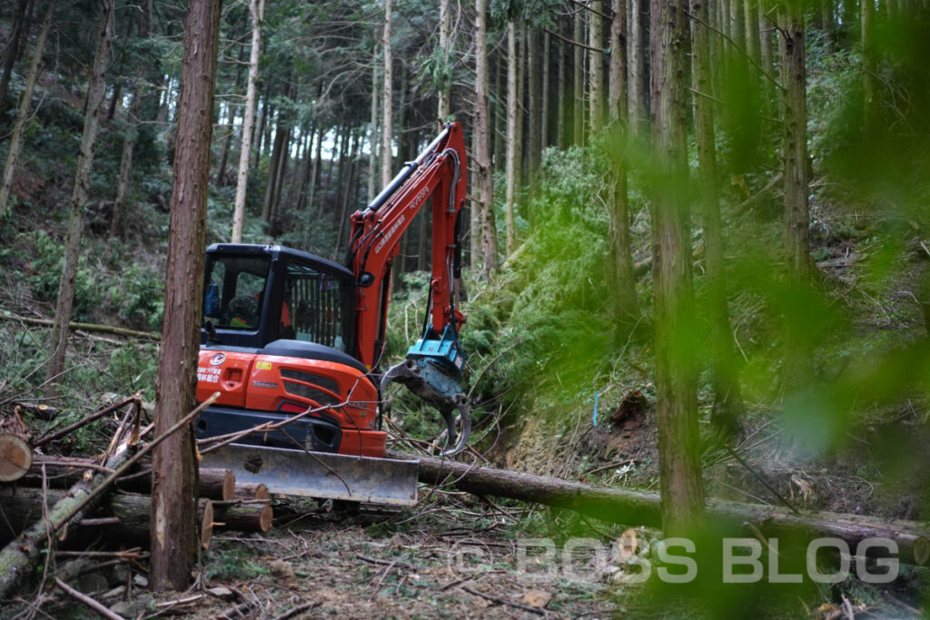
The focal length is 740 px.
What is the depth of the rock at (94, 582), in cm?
482.0
